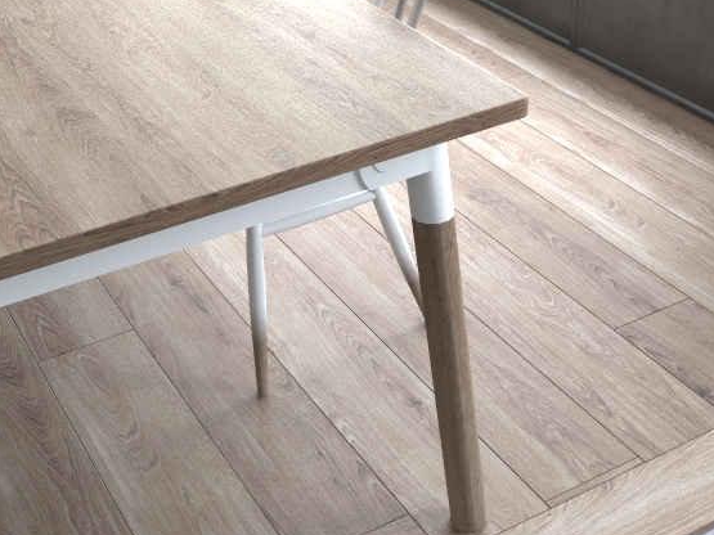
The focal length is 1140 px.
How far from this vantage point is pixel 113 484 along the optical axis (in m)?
1.94

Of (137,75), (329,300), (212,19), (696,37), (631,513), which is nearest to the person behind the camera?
(137,75)

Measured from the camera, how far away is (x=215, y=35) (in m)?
1.62

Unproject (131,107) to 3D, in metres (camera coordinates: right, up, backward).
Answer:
(-0.28, 0.20, -1.43)

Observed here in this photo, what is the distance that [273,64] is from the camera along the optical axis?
152cm

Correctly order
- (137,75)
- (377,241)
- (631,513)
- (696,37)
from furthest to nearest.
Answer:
(696,37)
(377,241)
(631,513)
(137,75)

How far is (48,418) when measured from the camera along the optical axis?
2.10 m

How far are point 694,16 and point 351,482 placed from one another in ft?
5.43

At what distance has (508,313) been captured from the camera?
7.54 ft

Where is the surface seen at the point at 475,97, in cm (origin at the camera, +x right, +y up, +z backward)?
(15, 21, -141)

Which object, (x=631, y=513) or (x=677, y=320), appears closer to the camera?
(x=631, y=513)

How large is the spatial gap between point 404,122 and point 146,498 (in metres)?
0.89

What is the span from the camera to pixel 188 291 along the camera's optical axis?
2424 millimetres

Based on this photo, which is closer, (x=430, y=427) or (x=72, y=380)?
(x=430, y=427)

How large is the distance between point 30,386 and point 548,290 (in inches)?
41.5

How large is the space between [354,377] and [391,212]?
32 cm

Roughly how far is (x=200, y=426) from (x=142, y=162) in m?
0.86

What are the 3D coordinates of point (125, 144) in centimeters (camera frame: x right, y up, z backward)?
(-27, 14, -134)

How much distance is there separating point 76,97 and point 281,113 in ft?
0.90

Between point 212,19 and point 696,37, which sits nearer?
point 212,19

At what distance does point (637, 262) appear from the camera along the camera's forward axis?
243 centimetres

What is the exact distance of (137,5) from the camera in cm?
173

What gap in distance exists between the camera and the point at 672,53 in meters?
3.02
